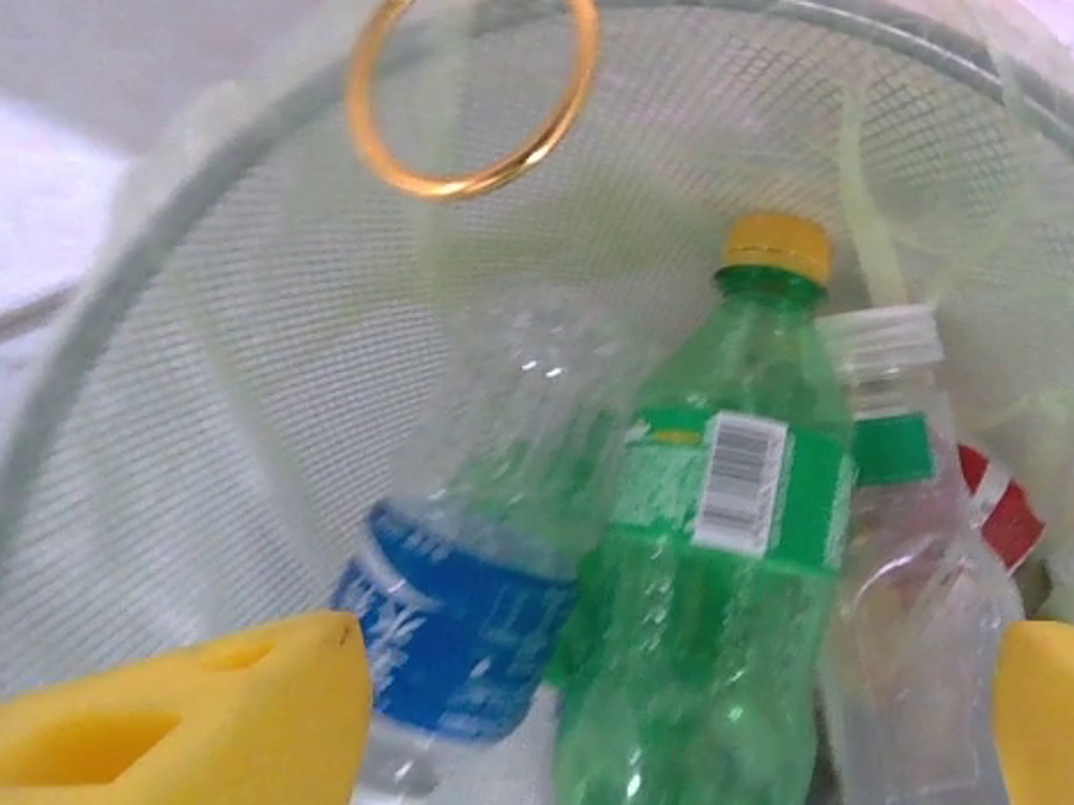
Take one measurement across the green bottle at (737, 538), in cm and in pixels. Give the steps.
Physical span ≈ 5.7 cm
Edges: (611, 521), (841, 553)
Span in pixels = √((841 − 611)² + (553 − 521)²) = 232 px
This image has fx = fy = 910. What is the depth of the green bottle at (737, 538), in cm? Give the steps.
Distance from the camera = focal length × physical span / span in pixels = 910 × 5.7 / 232 = 22.4 cm
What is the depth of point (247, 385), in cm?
22.8
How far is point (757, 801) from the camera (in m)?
0.196
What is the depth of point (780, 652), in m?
0.207
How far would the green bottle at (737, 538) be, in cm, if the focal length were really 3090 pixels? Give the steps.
Distance from the camera = focal length × physical span / span in pixels = 3090 × 5.7 / 232 = 75.9 cm
